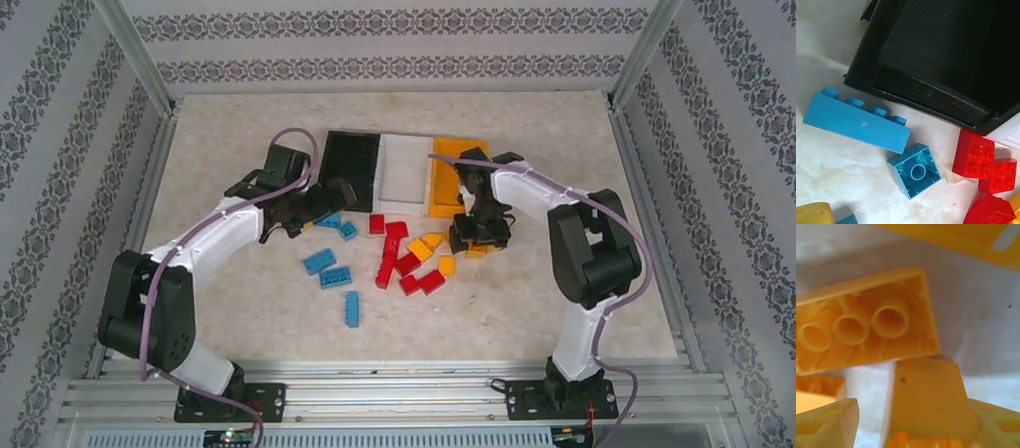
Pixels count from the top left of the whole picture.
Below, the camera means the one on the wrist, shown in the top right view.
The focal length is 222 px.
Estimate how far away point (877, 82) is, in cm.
13.1
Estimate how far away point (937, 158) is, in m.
0.207
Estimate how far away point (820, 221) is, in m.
0.086
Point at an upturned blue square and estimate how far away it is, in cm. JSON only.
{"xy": [914, 170], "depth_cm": 17.6}
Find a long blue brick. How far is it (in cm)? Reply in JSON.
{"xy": [855, 119], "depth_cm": 13.5}
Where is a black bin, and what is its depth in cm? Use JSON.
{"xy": [961, 49], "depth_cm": 20.3}
